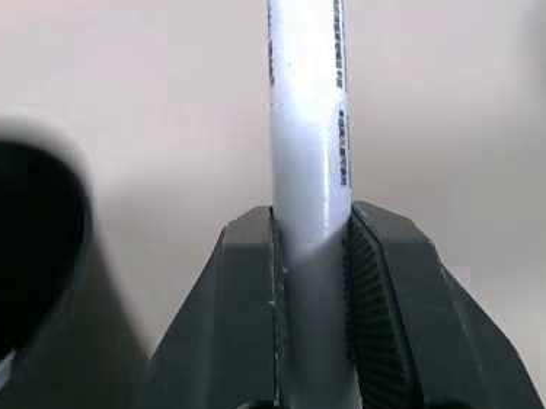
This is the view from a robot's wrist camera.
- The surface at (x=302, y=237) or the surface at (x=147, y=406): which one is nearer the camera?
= surface at (x=147, y=406)
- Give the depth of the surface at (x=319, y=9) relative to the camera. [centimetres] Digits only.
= 9.3
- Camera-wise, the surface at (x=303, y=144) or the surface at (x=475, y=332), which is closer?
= surface at (x=475, y=332)
